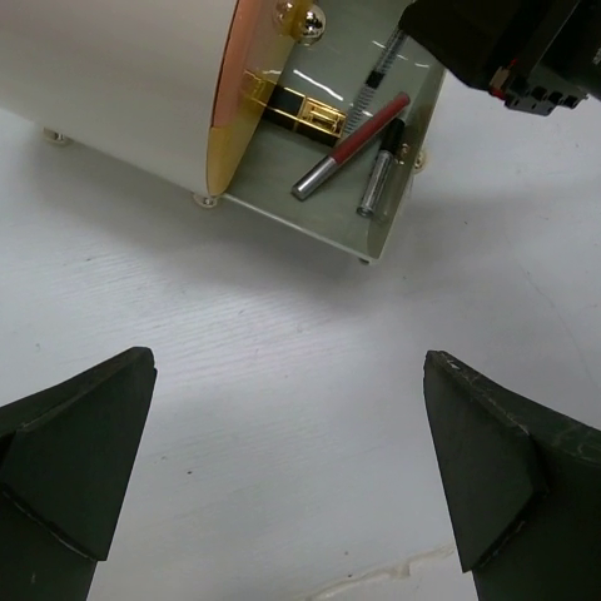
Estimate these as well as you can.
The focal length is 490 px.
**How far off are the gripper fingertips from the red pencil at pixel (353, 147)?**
About 289 millimeters.

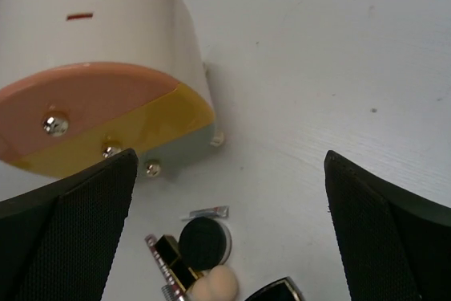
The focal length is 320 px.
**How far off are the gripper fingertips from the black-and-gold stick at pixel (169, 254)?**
About 303 millimeters.

